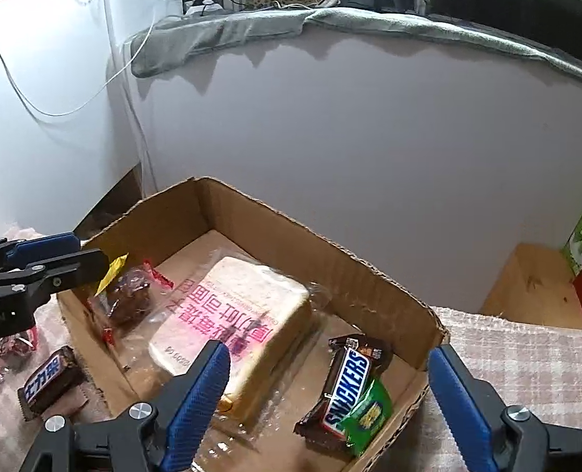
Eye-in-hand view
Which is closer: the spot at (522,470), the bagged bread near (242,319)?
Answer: the spot at (522,470)
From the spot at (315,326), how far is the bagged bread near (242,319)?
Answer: 0.060 m
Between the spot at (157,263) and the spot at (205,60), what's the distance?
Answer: 0.470 m
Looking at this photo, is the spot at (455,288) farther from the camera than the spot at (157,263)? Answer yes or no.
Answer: yes
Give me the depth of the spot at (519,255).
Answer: 0.613 m
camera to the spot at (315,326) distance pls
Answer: 0.232 m
